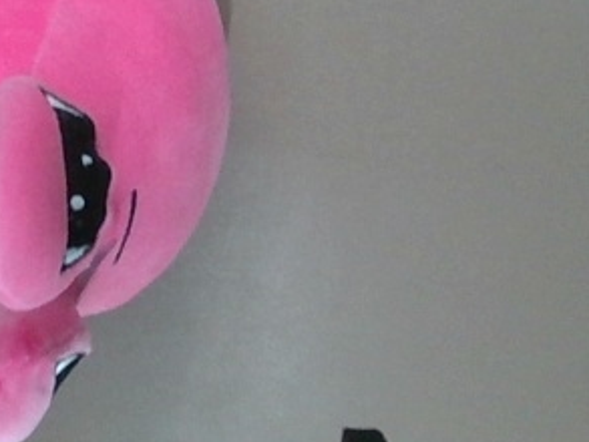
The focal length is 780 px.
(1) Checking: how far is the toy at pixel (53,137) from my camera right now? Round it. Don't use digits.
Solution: nineteen centimetres
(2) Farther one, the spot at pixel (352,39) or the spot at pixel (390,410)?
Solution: the spot at pixel (390,410)
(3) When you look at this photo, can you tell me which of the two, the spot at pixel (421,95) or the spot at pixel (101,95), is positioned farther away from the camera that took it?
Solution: the spot at pixel (421,95)
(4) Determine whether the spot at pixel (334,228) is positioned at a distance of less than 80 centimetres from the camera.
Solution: yes
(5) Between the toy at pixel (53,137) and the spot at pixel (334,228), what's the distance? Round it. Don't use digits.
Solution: twenty-two centimetres
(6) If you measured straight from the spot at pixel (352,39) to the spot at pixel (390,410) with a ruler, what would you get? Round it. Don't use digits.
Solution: twenty-one centimetres
